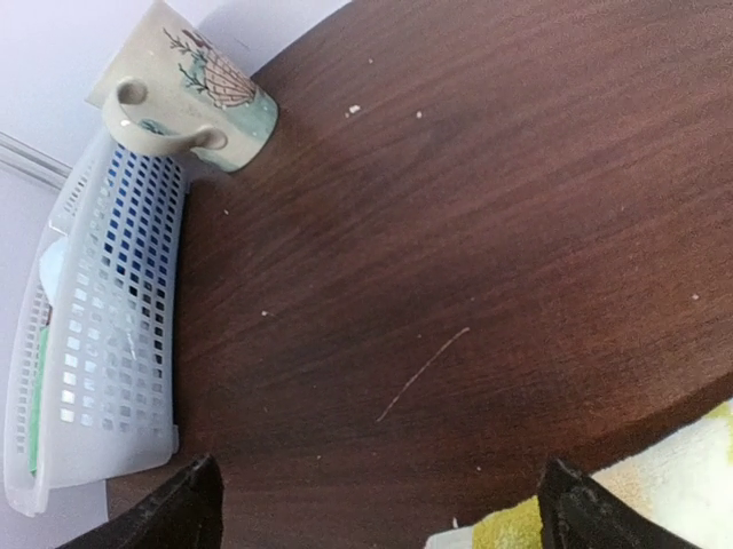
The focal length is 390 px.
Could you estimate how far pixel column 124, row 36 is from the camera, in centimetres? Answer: 28.0 centimetres
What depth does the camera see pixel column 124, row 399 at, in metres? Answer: 0.196 metres
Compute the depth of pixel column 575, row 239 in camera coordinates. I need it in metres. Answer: 0.135 metres
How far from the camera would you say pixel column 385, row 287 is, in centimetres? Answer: 17.8 centimetres
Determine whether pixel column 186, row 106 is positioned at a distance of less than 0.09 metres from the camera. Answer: no
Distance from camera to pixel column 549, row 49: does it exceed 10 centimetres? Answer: yes
